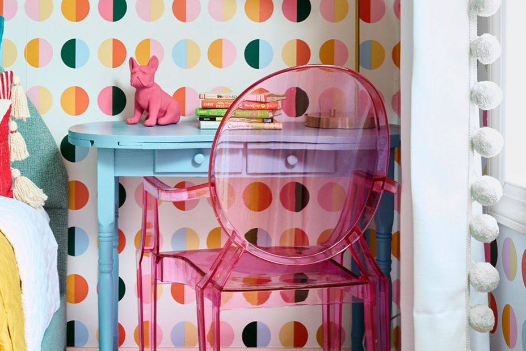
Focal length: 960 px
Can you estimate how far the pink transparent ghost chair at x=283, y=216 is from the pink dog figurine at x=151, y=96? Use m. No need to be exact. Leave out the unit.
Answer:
0.6
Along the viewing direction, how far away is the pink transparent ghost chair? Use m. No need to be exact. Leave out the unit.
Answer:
2.0
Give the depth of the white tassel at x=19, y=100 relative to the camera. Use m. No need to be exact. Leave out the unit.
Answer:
2.4
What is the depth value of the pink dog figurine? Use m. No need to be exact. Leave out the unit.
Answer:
2.4
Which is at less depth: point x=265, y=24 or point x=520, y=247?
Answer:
point x=520, y=247
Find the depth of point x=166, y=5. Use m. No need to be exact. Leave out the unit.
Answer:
2.6
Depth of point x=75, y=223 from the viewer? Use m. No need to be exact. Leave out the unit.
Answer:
2.7
